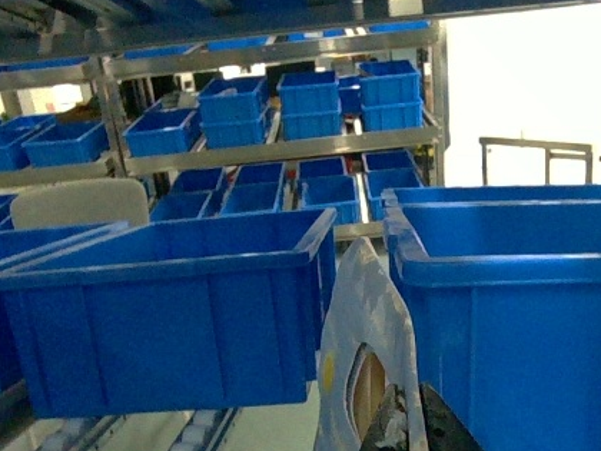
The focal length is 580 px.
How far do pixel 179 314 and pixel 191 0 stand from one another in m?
0.54

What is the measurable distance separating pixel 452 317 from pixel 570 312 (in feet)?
0.23

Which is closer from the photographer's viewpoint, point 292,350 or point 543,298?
point 543,298

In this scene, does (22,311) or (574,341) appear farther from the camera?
(22,311)

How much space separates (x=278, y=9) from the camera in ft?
3.01

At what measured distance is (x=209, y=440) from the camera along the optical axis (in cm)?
59.4

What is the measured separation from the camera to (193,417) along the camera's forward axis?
63.2cm

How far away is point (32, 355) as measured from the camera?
643mm

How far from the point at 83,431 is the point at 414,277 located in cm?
49.1

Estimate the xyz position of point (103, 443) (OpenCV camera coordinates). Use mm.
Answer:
(-228, 255, 676)

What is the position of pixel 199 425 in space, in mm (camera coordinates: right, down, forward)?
(-106, 213, 607)

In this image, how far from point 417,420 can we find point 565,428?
317mm

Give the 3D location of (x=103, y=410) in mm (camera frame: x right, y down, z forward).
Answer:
(-216, 205, 644)

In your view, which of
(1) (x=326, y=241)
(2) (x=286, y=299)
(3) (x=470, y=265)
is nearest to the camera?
(3) (x=470, y=265)

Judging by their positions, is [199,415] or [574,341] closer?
[574,341]

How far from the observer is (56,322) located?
2.070 feet

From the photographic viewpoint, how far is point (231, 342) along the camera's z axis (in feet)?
2.02

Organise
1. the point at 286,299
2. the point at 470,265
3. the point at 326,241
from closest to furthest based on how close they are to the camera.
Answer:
1. the point at 470,265
2. the point at 286,299
3. the point at 326,241

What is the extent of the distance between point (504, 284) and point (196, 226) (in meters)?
0.73

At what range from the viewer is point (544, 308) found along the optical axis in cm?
32.9

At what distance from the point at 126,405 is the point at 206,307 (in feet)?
0.50

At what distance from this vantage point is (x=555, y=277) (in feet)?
1.05

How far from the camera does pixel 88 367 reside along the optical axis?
2.089 ft
